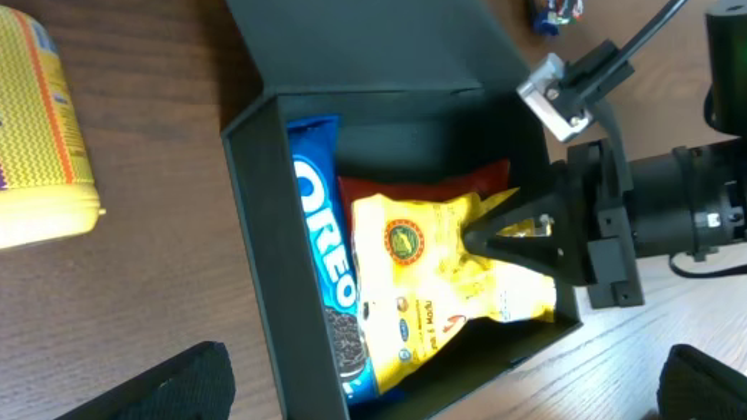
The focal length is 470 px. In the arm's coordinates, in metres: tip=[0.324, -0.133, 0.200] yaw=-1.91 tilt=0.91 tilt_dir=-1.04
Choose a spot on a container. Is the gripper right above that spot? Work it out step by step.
Container: at (379, 49)
Going straight down, the gripper lands at: (194, 315)
Error right in the image ≈ 0.064 m
Error up in the image ≈ 0.151 m
Image right, in the arm's axes = (cos(yaw), sin(yaw)) = (cos(-1.91), sin(-1.91)) = (-0.333, -0.943)
Image up, in the arm's axes = (-sin(yaw), cos(yaw)) = (0.943, -0.333)
Move = error right × image right + error up × image up = 0.064 × (-0.333, -0.943) + 0.151 × (0.943, -0.333) = (0.121, -0.111) m
Goal = tip + move = (0.324, -0.133) + (0.121, -0.111) = (0.445, -0.244) m
Distance to move = √(0.121² + (-0.111)²) = 0.164 m
Lined up (within 0.02 m)? 0.164 ≥ 0.02, so no
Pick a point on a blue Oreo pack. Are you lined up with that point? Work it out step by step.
Blue Oreo pack: at (313, 131)
Going straight down, the gripper lands at: (194, 315)
Error right in the image ≈ 0.044 m
Error up in the image ≈ 0.107 m
Image right, in the arm's axes = (cos(yaw), sin(yaw)) = (cos(-1.91), sin(-1.91)) = (-0.333, -0.943)
Image up, in the arm's axes = (-sin(yaw), cos(yaw)) = (0.943, -0.333)
Move = error right × image right + error up × image up = 0.044 × (-0.333, -0.943) + 0.107 × (0.943, -0.333) = (0.086, -0.077) m
Goal = tip + move = (0.324, -0.133) + (0.086, -0.077) = (0.410, -0.210) m
Distance to move = √(0.086² + (-0.077)²) = 0.115 m
Lined up (within 0.02 m)? 0.115 ≥ 0.02, so no
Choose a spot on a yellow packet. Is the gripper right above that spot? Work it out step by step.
Yellow packet: at (433, 287)
Going straight down, the gripper lands at: (194, 315)
Error right in the image ≈ 0.122 m
Error up in the image ≈ 0.018 m
Image right, in the arm's axes = (cos(yaw), sin(yaw)) = (cos(-1.91), sin(-1.91)) = (-0.333, -0.943)
Image up, in the arm's axes = (-sin(yaw), cos(yaw)) = (0.943, -0.333)
Move = error right × image right + error up × image up = 0.122 × (-0.333, -0.943) + 0.018 × (0.943, -0.333) = (-0.024, -0.121) m
Goal = tip + move = (0.324, -0.133) + (-0.024, -0.121) = (0.300, -0.254) m
Distance to move = √((-0.024)² + (-0.121)²) = 0.123 m
Lined up (within 0.02 m)? 0.123 ≥ 0.02, so no
